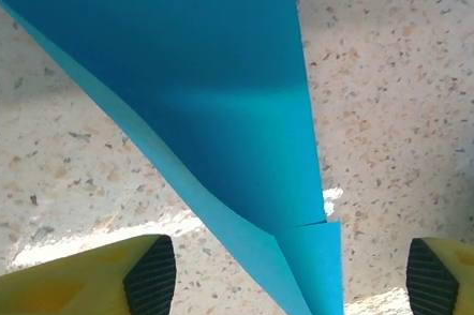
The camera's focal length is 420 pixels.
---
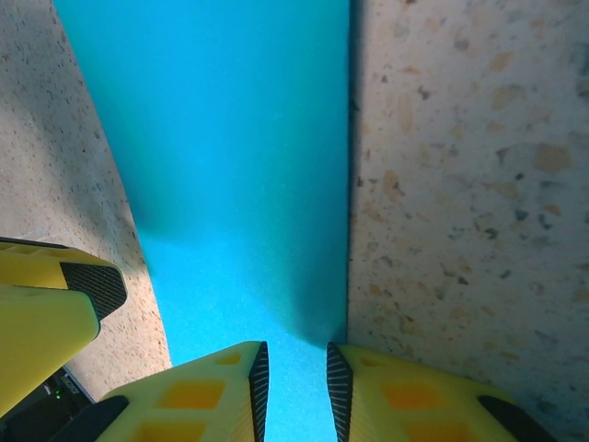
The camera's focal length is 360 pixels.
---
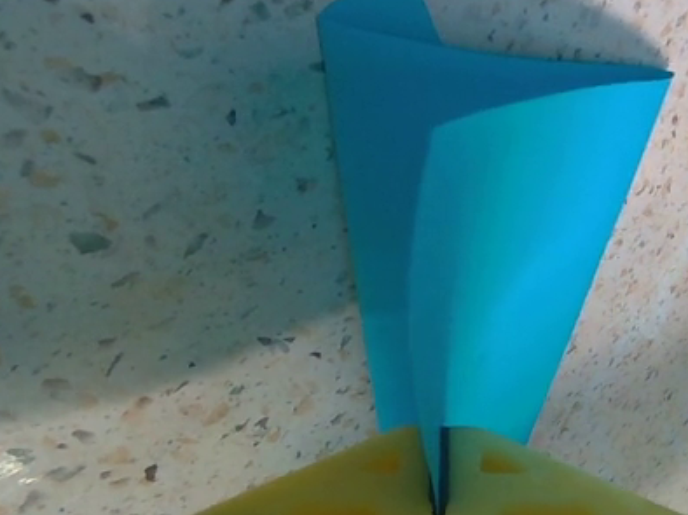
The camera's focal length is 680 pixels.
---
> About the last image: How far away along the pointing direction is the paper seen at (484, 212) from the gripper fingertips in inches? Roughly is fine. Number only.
1
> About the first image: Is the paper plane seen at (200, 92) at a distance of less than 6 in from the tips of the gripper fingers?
yes
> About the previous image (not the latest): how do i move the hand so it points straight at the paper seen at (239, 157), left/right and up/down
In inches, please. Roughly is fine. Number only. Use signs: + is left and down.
1, -2
